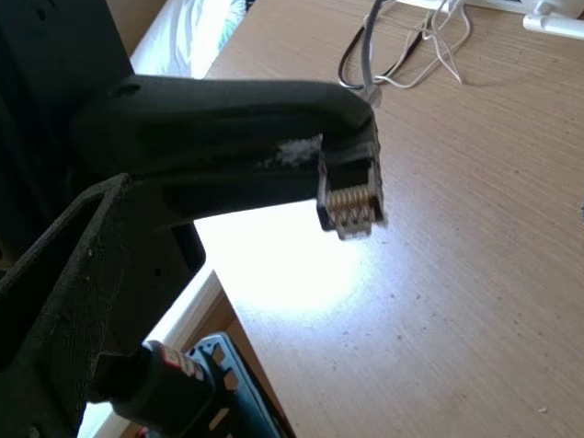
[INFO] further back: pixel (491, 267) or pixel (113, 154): pixel (491, 267)
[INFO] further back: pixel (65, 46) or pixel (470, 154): pixel (470, 154)
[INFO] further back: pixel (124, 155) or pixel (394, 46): pixel (394, 46)
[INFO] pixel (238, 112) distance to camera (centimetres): 14.1
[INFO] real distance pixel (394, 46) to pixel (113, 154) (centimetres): 60.7
